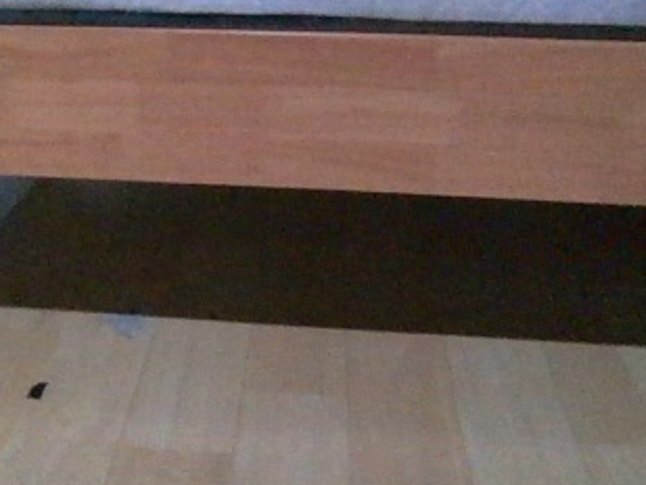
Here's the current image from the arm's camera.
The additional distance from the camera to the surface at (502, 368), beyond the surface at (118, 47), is 20 centimetres.
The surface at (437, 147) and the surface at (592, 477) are 39 centimetres apart.
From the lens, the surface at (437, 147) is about 91 centimetres away.
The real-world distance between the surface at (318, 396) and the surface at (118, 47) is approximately 46 centimetres.
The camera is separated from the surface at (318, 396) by 100 centimetres.
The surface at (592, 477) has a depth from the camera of 90 centimetres.
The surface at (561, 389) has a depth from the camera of 104 centimetres.
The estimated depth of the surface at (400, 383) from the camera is 103 centimetres.
